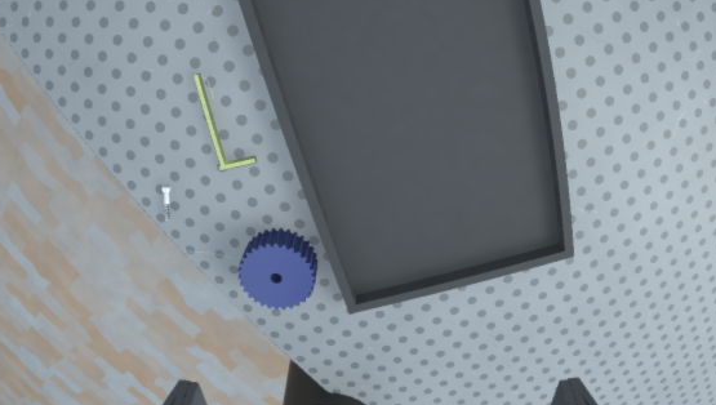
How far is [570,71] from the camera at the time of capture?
28.6 cm

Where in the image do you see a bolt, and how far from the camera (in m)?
(167, 201), 0.321 m

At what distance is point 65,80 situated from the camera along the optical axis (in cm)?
28.9

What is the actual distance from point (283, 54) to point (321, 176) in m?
0.08

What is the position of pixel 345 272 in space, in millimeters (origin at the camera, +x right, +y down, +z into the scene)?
(-9, 49, 335)

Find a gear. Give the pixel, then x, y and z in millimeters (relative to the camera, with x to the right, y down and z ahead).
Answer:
(278, 268), at (-53, 44, 321)

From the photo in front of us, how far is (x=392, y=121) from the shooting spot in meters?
0.30

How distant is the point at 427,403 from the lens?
1.330ft

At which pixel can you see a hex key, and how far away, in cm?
(214,132), 30.1 cm

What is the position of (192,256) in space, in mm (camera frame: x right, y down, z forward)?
(-122, 39, 344)

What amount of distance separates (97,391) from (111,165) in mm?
1597

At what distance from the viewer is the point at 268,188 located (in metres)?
0.32

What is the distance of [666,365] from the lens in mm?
394

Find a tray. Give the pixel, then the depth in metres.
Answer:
(409, 92), 0.292 metres

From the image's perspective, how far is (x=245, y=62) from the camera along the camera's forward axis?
28.8cm

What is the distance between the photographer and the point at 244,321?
4.464 ft

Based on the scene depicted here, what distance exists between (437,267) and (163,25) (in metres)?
0.25
